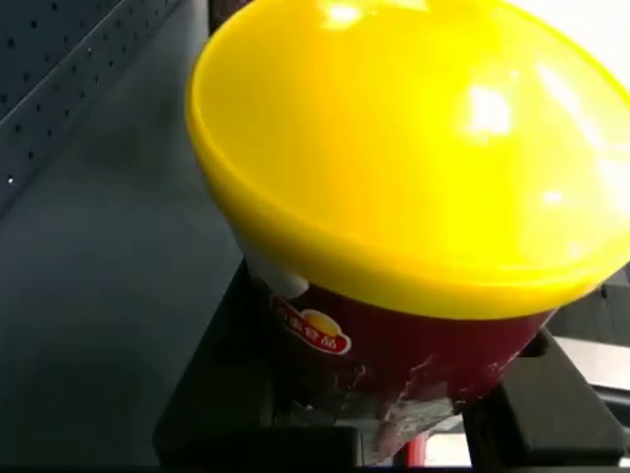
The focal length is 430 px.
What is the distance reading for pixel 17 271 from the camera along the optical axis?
0.901 ft

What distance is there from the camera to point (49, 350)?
0.248 meters

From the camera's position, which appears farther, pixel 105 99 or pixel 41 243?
pixel 105 99

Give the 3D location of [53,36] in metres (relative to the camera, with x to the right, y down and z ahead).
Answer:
(-0.184, -0.141, 0.311)

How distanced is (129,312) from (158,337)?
2.5 centimetres

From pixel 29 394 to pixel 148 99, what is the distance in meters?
0.255

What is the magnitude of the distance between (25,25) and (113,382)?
0.235 metres

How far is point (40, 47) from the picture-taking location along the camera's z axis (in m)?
0.301

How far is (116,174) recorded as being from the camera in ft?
1.070

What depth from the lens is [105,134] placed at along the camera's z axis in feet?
1.151

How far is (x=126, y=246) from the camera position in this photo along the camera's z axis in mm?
292

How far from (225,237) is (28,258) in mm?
123

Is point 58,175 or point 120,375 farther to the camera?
point 58,175

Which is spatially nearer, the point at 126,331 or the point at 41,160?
the point at 126,331

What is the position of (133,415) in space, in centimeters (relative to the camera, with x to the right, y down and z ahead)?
(-9.7, 9.6, 23.3)

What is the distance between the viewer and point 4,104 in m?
0.282

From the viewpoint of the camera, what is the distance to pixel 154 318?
0.871 feet

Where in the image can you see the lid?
[436,145]
